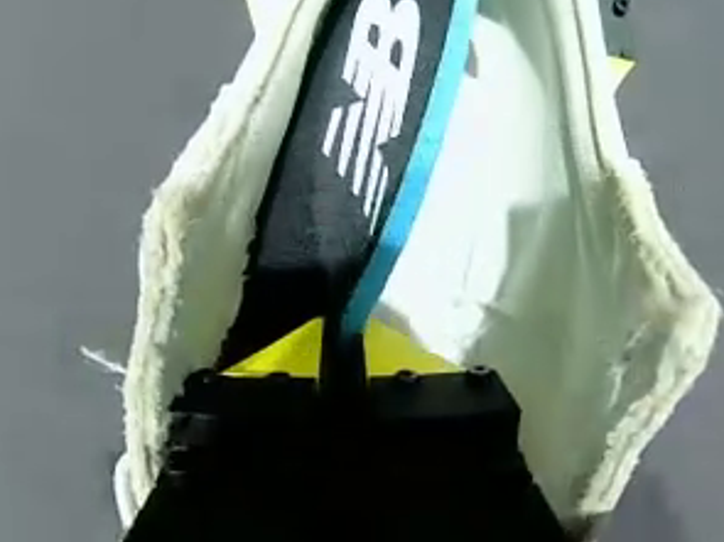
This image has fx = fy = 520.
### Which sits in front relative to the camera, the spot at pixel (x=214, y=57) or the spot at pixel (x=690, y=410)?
the spot at pixel (x=690, y=410)

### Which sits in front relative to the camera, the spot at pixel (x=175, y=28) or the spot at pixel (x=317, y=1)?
the spot at pixel (x=317, y=1)

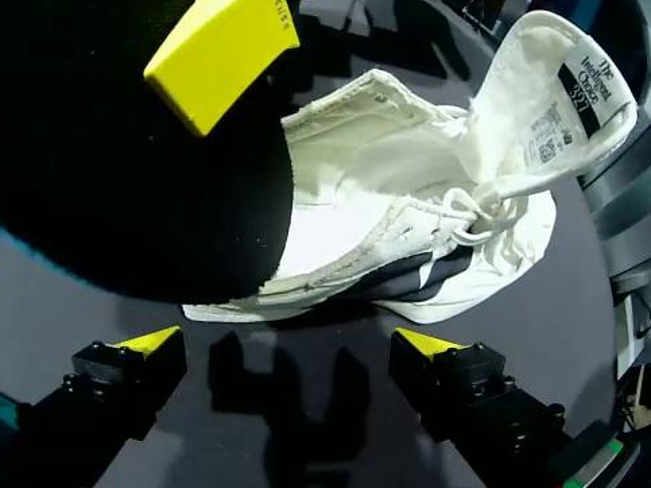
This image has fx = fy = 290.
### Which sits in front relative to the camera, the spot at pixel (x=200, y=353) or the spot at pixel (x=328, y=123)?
the spot at pixel (x=328, y=123)

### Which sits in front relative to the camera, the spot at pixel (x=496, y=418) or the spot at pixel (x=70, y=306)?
the spot at pixel (x=496, y=418)

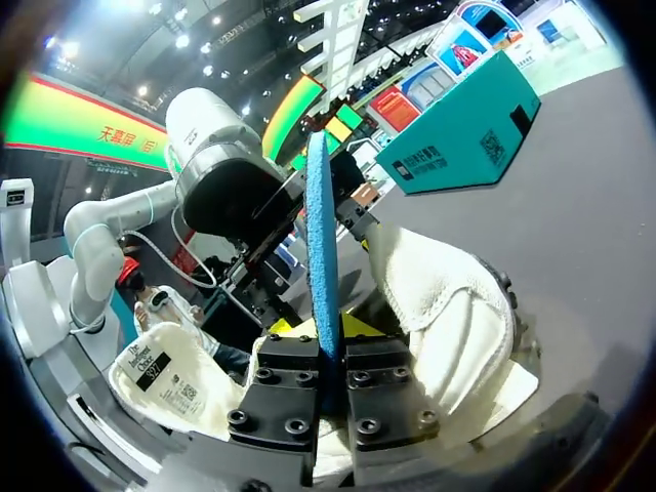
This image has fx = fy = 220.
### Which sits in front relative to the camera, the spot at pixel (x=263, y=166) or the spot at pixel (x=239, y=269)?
the spot at pixel (x=263, y=166)

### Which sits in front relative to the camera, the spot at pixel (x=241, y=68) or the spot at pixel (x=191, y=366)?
the spot at pixel (x=191, y=366)

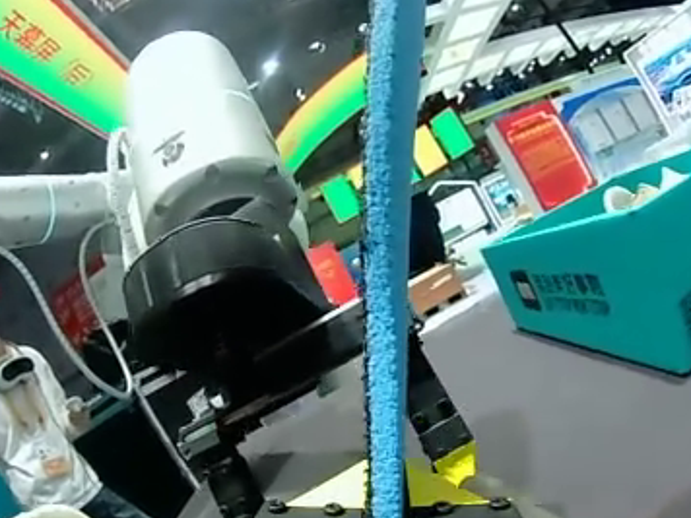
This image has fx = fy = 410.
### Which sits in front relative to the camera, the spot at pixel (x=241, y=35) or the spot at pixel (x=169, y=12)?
the spot at pixel (x=169, y=12)

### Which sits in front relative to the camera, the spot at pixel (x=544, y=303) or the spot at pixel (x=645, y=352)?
the spot at pixel (x=645, y=352)

